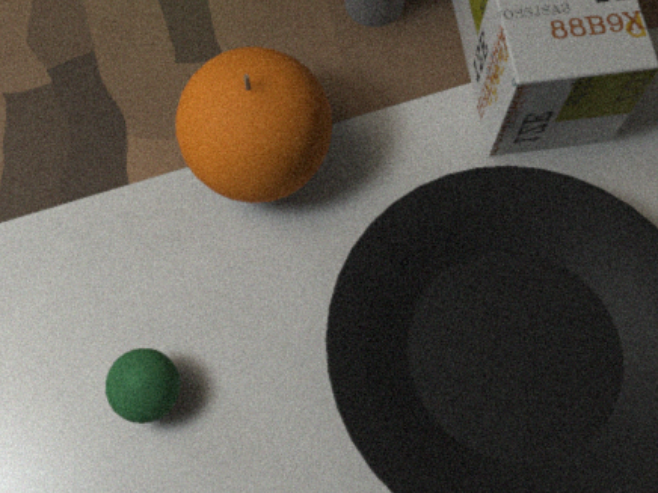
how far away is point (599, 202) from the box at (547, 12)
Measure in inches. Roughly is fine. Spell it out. four inches
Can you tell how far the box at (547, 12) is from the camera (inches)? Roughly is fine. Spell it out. fifteen inches
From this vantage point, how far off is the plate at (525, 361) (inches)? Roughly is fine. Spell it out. sixteen inches
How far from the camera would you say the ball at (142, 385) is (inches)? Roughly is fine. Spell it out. fourteen inches
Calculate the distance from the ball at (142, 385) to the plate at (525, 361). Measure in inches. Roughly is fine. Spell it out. seven inches
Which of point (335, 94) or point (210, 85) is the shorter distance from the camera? point (210, 85)
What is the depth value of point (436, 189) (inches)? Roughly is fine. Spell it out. sixteen inches
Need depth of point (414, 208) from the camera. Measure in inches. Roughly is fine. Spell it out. sixteen inches
